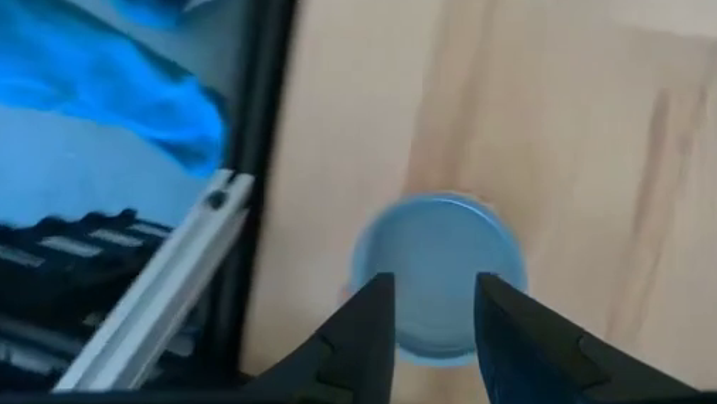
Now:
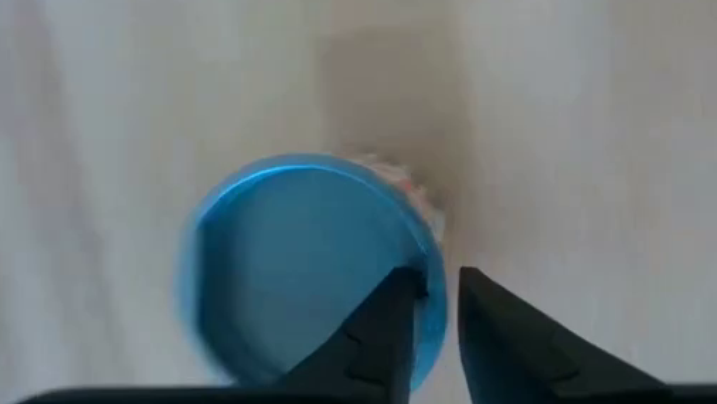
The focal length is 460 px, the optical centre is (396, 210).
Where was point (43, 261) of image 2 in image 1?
out of view
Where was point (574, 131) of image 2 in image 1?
out of view
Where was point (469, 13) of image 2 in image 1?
out of view
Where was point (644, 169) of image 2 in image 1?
out of view
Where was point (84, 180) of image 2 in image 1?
out of view
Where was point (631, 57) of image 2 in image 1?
out of view
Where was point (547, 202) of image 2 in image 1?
out of view
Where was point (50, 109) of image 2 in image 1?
out of view
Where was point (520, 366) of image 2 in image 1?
on the gripper
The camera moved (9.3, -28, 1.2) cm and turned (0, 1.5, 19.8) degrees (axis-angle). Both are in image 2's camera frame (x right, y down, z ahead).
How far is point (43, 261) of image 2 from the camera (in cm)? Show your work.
Match in image 1: out of view, so can't triangulate
Depth ≈ 17.7 cm
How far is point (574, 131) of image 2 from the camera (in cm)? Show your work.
Match in image 1: out of view, so can't triangulate
Depth ≈ 14.3 cm
